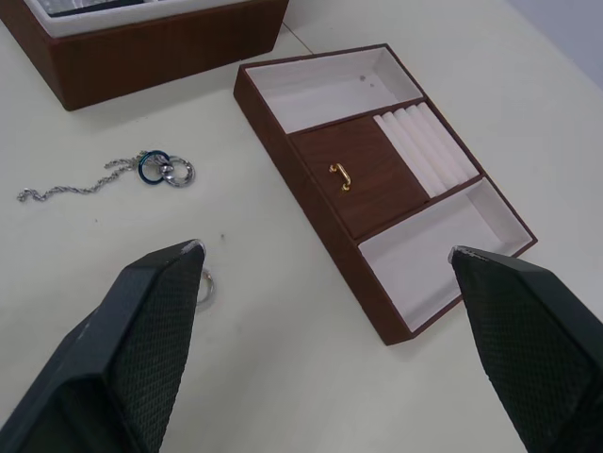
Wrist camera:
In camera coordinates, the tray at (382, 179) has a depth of 0.247m.
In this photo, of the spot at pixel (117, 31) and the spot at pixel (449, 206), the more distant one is the spot at pixel (449, 206).
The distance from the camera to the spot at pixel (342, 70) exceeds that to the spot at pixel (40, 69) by 0.095m.
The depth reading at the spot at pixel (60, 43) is 0.188m.
